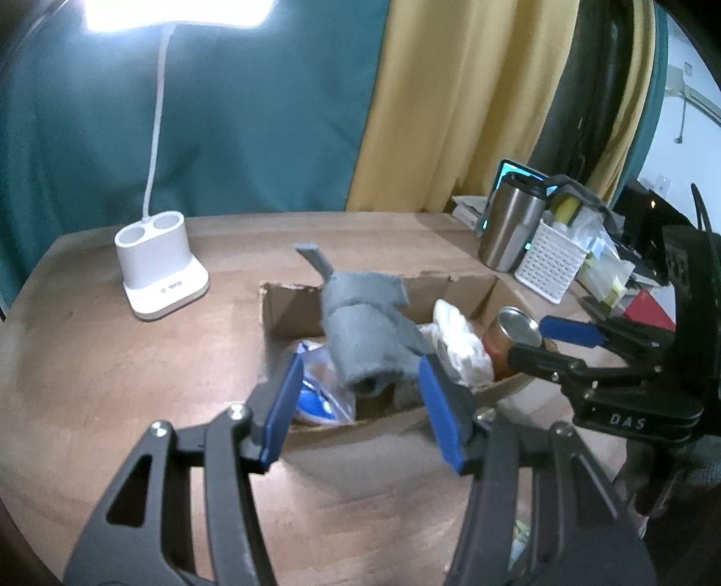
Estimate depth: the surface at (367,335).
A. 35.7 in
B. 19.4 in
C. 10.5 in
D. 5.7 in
D.
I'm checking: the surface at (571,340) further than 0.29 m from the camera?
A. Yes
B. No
B.
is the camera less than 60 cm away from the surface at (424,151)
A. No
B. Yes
B.
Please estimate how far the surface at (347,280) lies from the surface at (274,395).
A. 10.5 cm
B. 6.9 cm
A.
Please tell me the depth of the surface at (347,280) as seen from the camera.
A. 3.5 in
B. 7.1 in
B.
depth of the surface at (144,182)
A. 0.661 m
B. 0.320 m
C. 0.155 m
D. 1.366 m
B.
